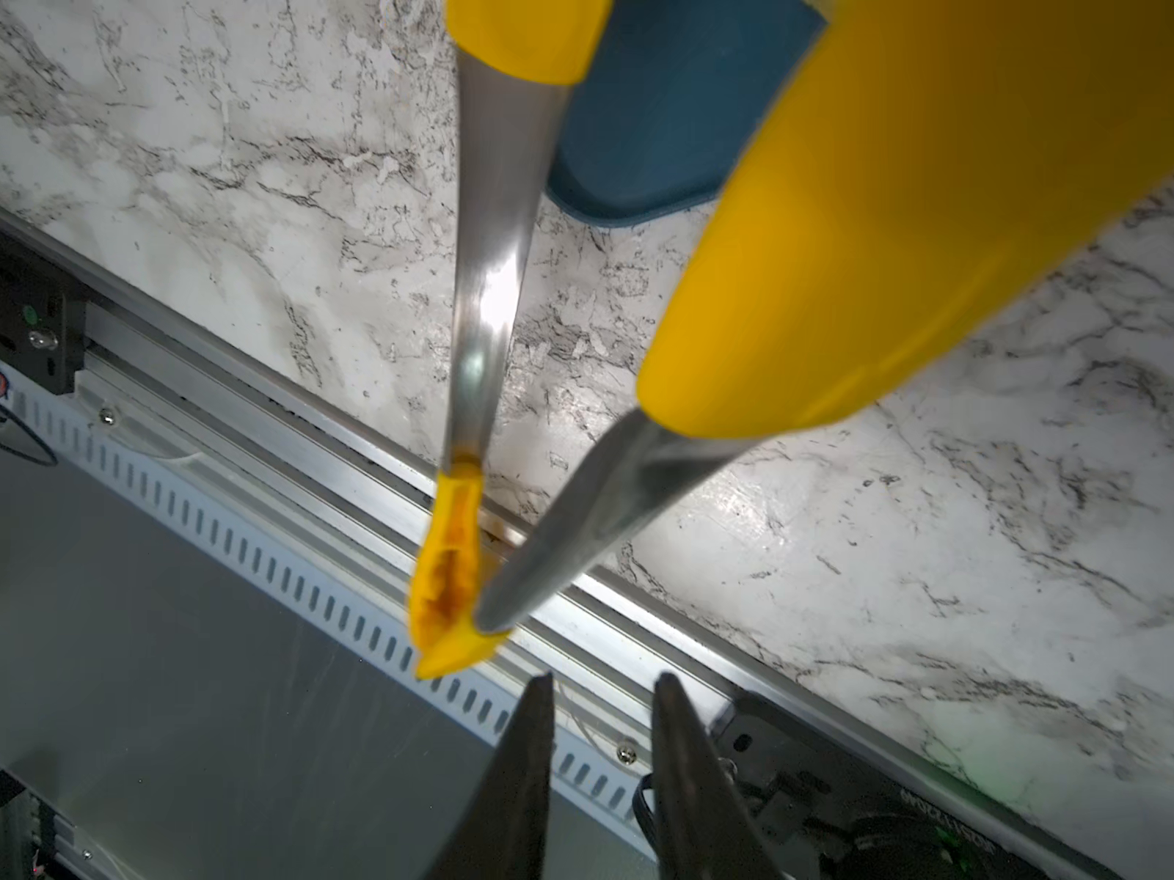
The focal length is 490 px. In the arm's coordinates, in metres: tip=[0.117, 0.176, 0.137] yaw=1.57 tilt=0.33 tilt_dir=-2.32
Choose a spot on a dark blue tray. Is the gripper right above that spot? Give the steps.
Dark blue tray: at (691, 65)
Going straight down, the gripper lands at: (678, 479)
Error right in the picture ≈ 0.000 m
Error up in the picture ≈ 0.146 m
Picture right, in the arm's axes = (cos(yaw), sin(yaw)) = (cos(1.57), sin(1.57)) = (0.001, 1.000)
Picture up, in the arm's axes = (-sin(yaw), cos(yaw)) = (-1.000, 0.001)
Move = error right × picture right + error up × picture up = 0.000 × (0.001, 1.000) + 0.146 × (-1.000, 0.001) = (-0.146, 0.000) m
Goal = tip + move = (0.117, 0.176) + (-0.146, 0.000) = (-0.029, 0.176) m
Distance to move = √((-0.146)² + 0.000²) = 0.146 m
Lined up (within 0.02 m)? 0.146 ≥ 0.02, so no
